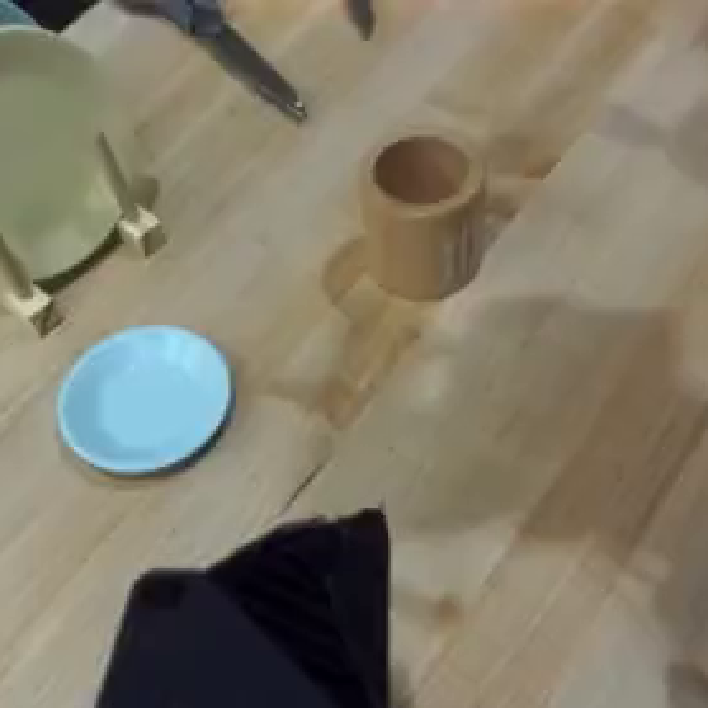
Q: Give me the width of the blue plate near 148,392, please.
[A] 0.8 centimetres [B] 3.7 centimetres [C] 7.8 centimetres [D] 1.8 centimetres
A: C
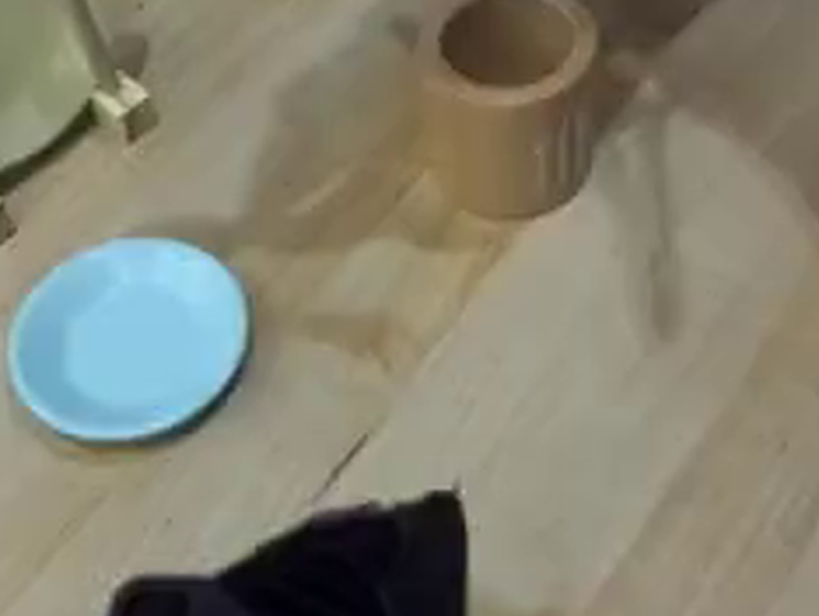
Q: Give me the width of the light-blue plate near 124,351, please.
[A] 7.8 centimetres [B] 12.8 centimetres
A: A
